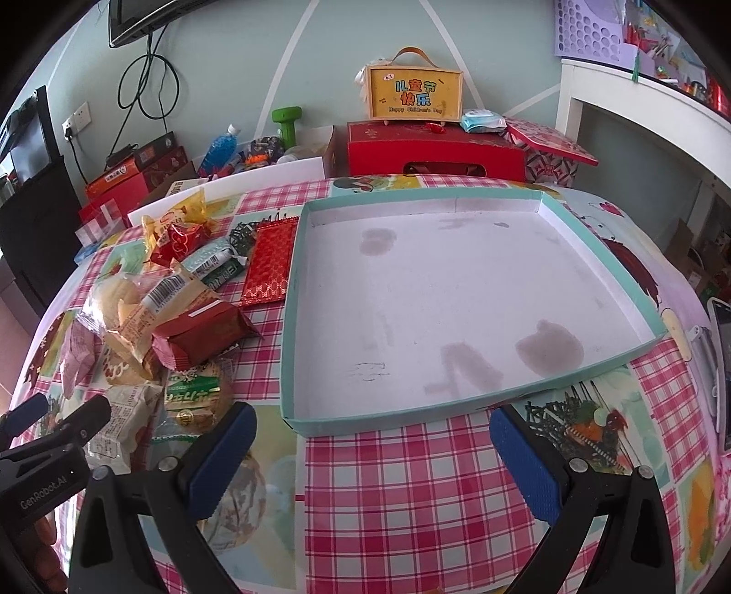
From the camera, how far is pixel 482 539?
0.350ft

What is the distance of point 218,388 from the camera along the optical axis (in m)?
0.154

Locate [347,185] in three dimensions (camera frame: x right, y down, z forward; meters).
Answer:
(-0.031, -0.183, 0.345)

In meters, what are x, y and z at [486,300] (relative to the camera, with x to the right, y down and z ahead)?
(0.091, -0.017, 0.207)

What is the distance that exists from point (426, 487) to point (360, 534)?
0.044 metres

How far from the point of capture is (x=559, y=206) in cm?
26.2

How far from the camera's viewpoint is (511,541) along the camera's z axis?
102mm

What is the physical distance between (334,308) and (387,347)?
0.176 feet

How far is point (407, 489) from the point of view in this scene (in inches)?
5.14

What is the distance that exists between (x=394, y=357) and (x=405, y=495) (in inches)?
3.44

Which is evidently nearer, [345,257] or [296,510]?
[296,510]

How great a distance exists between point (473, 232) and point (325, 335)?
186mm

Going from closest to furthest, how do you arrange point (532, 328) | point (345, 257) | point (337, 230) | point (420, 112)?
point (532, 328) < point (345, 257) < point (337, 230) < point (420, 112)

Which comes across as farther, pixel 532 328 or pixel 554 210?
pixel 554 210

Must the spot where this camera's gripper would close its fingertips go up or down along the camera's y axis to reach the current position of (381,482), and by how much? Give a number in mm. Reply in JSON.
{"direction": "down", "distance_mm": 49}

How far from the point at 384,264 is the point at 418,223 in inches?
3.06

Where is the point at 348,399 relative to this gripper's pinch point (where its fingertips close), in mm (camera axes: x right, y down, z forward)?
(-14, 10, 36)

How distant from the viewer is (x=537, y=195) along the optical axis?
0.285 metres

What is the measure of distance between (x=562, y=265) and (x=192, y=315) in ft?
1.082

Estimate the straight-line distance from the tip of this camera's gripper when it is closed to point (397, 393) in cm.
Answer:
4.0

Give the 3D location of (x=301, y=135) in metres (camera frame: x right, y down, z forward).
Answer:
(-0.170, -0.463, 0.572)

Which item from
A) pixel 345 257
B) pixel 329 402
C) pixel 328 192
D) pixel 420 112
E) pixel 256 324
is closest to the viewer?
pixel 329 402

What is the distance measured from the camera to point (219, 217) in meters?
0.321

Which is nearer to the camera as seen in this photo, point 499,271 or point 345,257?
point 499,271

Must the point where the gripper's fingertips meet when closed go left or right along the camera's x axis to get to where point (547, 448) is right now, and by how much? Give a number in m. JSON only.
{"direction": "right", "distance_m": 0.056}

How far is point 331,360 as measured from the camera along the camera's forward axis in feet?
0.602

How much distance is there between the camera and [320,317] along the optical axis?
20.8cm
